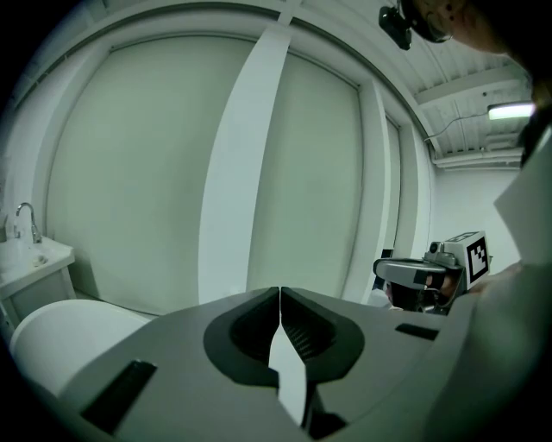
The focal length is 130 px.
Along the camera's viewing axis, point (166, 211) is 54cm out.
Relative to the camera, point (318, 205) is deeper than point (207, 245) by 34cm.
The depth of point (237, 265) is 52cm.
Subtracting the depth of point (157, 226) from that of point (310, 215) gives 28cm.
Point (239, 147) has a depth from the camera of 47cm.
Measured in 3D, the distance from point (157, 226) to point (239, 147) is 57cm.
